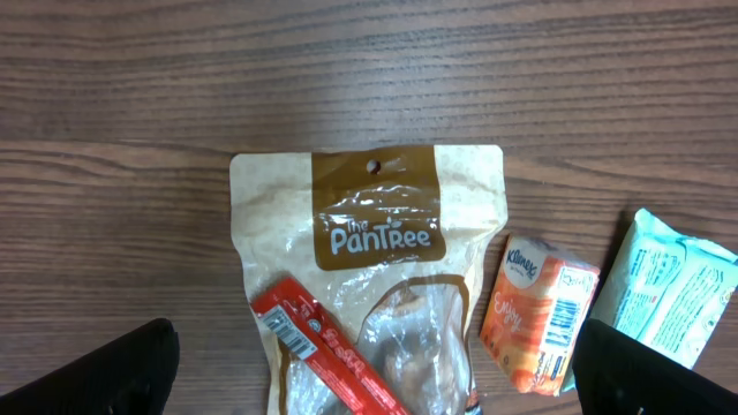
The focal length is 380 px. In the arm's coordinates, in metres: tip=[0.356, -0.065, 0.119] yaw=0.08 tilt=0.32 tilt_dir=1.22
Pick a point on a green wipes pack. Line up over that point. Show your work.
Green wipes pack: at (662, 301)
Going straight down, the gripper lands at: (342, 239)
Offset right in the image ~ 0.198 m
Offset up in the image ~ -0.046 m
Image right, in the arm's axes = (cos(yaw), sin(yaw)) = (cos(0.08), sin(0.08)) = (0.997, 0.080)
Image up, in the arm's axes = (-sin(yaw), cos(yaw)) = (-0.080, 0.997)
Move = offset right * image right + offset up * image up = 0.198 * (0.997, 0.080) + (-0.046) * (-0.080, 0.997) = (0.201, -0.030) m
Target = tip + move = (0.356, -0.065) + (0.201, -0.030) = (0.557, -0.095) m
Distance to move = sqrt(0.201**2 + (-0.030)**2) = 0.203 m
Lined up before the move (within 0.02 m)? 0.203 >= 0.02, so no
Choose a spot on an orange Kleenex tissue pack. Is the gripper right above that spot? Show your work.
Orange Kleenex tissue pack: at (547, 281)
Going straight down, the gripper lands at: (342, 239)
Offset right in the image ~ 0.102 m
Offset up in the image ~ -0.019 m
Image right, in the arm's axes = (cos(yaw), sin(yaw)) = (cos(0.08), sin(0.08)) = (0.997, 0.080)
Image up, in the arm's axes = (-sin(yaw), cos(yaw)) = (-0.080, 0.997)
Move = offset right * image right + offset up * image up = 0.102 * (0.997, 0.080) + (-0.019) * (-0.080, 0.997) = (0.103, -0.011) m
Target = tip + move = (0.356, -0.065) + (0.103, -0.011) = (0.459, -0.076) m
Distance to move = sqrt(0.103**2 + (-0.011)**2) = 0.104 m
Lined up (within 0.02 m)? 0.104 >= 0.02, so no
